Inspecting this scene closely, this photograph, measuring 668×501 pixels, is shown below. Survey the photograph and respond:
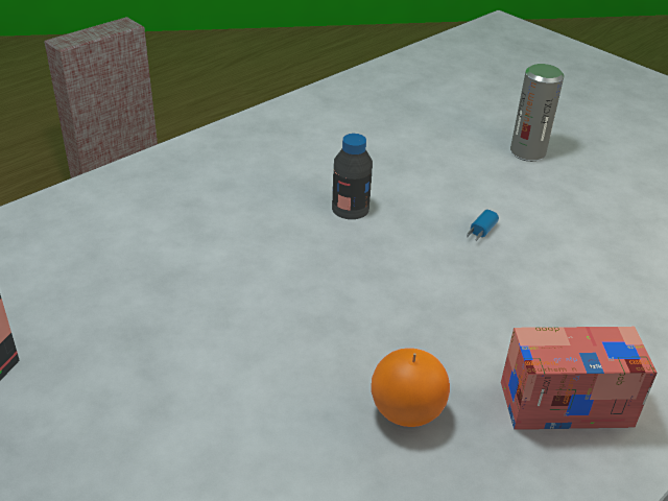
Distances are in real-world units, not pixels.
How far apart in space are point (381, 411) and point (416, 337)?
13.8 centimetres

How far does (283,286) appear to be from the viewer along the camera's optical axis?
0.963m

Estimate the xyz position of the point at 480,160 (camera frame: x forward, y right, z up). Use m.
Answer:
(1.199, 0.215, 0.132)

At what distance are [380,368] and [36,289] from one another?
424 mm

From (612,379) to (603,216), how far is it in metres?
0.384

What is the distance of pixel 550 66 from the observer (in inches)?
45.19

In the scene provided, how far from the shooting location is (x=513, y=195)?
3.707 feet

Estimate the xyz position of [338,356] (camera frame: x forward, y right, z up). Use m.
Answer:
(0.877, 0.005, -0.114)

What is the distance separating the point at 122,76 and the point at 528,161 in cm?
151.7

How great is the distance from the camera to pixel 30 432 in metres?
0.784

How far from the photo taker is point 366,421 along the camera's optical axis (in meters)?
0.810

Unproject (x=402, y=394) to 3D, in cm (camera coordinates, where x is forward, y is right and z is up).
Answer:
(76.3, 6.4, -13.4)

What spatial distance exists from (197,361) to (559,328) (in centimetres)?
37.3

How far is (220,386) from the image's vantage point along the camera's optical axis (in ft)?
2.749

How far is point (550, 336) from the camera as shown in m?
0.797

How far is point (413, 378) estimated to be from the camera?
76.5 centimetres

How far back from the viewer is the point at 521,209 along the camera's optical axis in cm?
110.5

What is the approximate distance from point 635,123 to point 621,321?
19.18 inches
